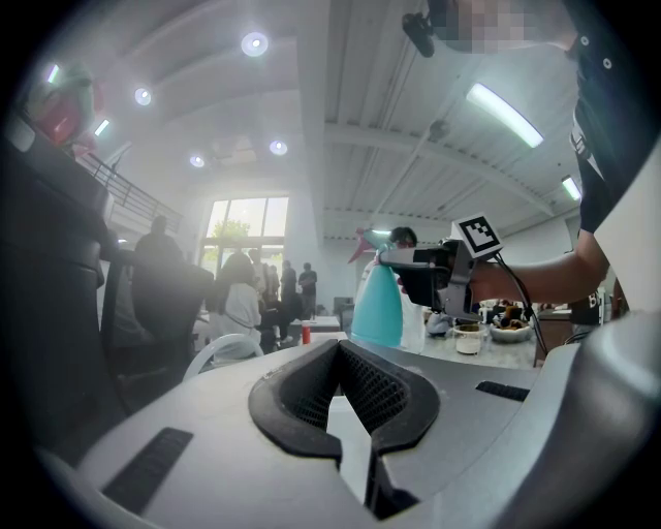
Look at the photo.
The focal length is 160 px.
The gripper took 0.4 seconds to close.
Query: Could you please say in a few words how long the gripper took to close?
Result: 0.4 seconds
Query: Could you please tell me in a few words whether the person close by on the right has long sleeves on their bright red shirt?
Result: The shirt is dark, with short sleeves.
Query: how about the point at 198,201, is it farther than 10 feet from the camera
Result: yes
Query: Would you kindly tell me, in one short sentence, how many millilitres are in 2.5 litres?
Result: There are 2,500 millilitres in 2.5 litres.
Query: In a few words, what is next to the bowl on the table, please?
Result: A clear cup-like container
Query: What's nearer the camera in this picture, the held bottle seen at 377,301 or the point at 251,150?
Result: the held bottle seen at 377,301
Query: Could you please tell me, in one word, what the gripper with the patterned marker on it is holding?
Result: Bottle
